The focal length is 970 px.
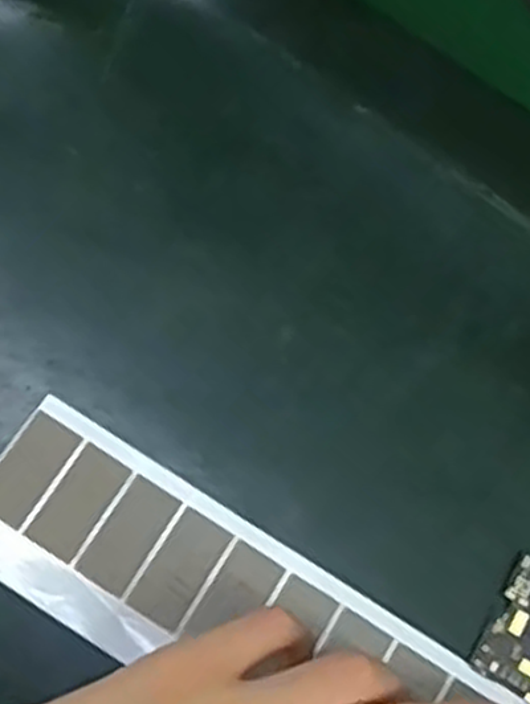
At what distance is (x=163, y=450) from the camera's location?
0.357 metres

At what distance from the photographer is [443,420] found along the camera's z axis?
1.183 ft

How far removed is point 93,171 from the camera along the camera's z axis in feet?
1.289

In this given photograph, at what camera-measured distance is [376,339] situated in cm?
37.0

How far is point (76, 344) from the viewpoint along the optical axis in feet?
1.215

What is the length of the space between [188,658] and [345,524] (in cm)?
8.4

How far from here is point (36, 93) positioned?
1.309 feet

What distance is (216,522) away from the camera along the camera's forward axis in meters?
0.348

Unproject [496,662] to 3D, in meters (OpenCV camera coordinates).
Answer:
(0.079, 0.107, 0.335)

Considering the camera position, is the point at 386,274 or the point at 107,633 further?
the point at 386,274

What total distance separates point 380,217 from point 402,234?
0.011 meters

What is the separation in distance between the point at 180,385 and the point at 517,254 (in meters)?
0.142

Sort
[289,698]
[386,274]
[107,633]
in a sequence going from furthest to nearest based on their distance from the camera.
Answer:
1. [386,274]
2. [107,633]
3. [289,698]

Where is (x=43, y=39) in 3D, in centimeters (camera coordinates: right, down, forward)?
(-9.3, -13.1, 40.4)

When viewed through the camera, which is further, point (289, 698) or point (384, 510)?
point (384, 510)

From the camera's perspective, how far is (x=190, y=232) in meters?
0.386

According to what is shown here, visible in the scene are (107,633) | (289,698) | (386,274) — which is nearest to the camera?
(289,698)

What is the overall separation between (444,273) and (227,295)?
86 mm

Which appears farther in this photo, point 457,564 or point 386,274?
point 386,274

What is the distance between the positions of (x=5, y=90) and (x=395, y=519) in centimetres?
23.3

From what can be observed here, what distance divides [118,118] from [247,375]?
12.2cm

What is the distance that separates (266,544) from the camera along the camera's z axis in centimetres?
34.6

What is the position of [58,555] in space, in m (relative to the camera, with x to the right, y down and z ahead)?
(-0.073, 0.072, 0.343)
